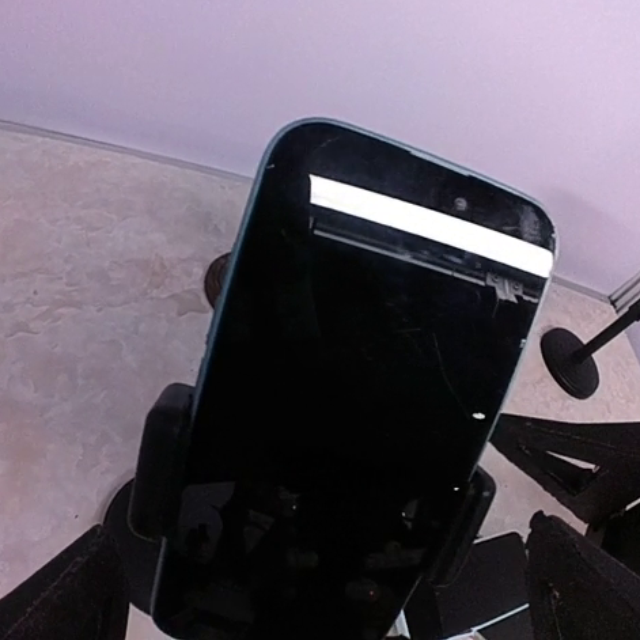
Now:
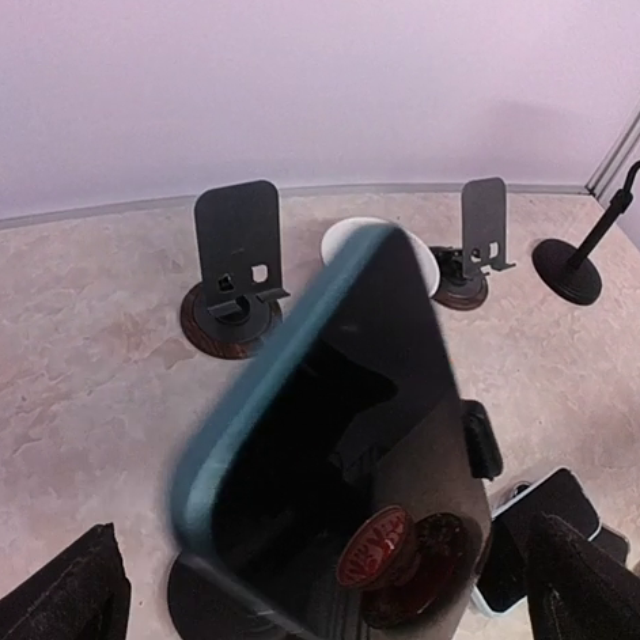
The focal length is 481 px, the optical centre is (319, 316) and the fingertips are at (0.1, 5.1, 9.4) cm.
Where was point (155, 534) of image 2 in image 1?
[114, 458]
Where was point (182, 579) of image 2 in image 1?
[123, 509]
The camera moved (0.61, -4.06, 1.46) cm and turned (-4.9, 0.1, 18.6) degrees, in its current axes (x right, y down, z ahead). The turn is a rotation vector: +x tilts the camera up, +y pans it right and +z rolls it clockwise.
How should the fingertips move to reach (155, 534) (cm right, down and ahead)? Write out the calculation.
Match in image 1: (114, 458)
Lens distortion: too large to triangulate
Estimated depth ~ 30.5 cm
Right of the camera ~ -11.7 cm
Down from the camera ~ 15.6 cm
Offset = (right, down, depth) - fingertips = (-11.7, 15.6, 30.5) - (0.1, 5.1, 9.4) = (-11.8, 10.5, 21.1) cm
Between the fingers? no
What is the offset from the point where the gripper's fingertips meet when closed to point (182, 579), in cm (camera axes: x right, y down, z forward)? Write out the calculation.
Match in image 1: (123, 509)
Lens distortion: too large to triangulate
Estimated depth ~ 27.9 cm
Right of the camera ~ -9.1 cm
Down from the camera ~ 17.6 cm
Offset = (right, down, depth) - fingertips = (-9.1, 17.6, 27.9) - (0.1, 5.1, 9.4) = (-9.2, 12.5, 18.5) cm
Between the fingers? no
